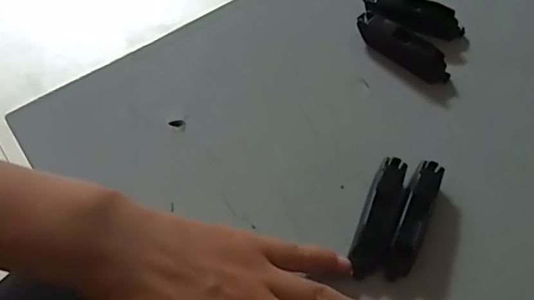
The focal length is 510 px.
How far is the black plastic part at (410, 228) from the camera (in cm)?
30.1
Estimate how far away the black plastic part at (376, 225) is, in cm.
29.8
